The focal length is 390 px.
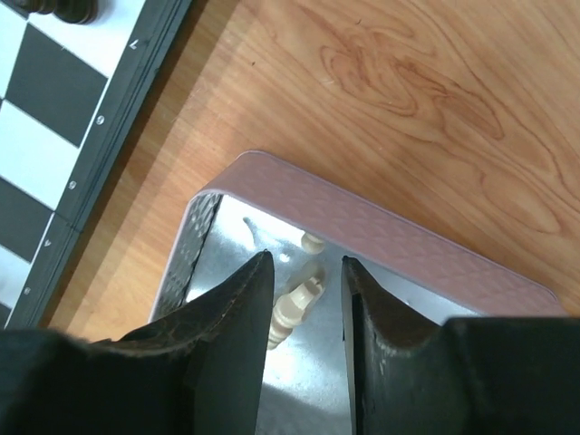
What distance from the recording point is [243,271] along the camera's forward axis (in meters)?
0.123

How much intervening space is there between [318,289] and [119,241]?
0.361 feet

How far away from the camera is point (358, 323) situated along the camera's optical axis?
83 mm

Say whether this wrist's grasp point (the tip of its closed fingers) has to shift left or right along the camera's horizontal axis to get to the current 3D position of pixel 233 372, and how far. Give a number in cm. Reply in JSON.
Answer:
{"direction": "left", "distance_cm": 1.8}

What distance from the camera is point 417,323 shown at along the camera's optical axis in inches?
3.13

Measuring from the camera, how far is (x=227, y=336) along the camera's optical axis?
0.082 meters

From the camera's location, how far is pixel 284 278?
196 mm

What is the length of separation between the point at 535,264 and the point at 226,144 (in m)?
0.153

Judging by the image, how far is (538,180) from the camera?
15.7 centimetres

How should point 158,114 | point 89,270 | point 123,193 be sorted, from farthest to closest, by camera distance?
point 89,270, point 123,193, point 158,114

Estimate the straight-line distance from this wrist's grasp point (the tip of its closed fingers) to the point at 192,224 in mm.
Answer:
47

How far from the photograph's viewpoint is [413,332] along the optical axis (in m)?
0.073

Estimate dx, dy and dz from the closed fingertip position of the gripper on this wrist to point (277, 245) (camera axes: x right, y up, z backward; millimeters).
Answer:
(-12, 4, -41)

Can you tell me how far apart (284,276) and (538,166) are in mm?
126

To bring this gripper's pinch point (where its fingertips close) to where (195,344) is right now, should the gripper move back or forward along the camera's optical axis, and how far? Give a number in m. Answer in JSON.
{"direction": "back", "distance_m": 0.082}

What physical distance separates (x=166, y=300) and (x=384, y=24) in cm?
14.5

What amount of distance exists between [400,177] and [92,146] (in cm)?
13.2

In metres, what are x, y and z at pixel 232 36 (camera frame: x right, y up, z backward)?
(-0.023, 0.074, -0.161)

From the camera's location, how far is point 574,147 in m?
0.149

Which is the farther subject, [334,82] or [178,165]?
[178,165]

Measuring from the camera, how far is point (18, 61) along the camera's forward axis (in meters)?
0.162

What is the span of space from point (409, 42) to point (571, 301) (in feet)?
0.468

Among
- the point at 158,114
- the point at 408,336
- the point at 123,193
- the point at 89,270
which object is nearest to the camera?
the point at 408,336

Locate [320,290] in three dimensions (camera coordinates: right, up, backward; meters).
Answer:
(0.015, -0.035, -0.187)

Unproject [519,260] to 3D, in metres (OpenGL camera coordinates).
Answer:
(0.107, -0.020, -0.173)

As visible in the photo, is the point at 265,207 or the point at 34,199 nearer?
the point at 265,207

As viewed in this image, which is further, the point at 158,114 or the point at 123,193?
the point at 123,193
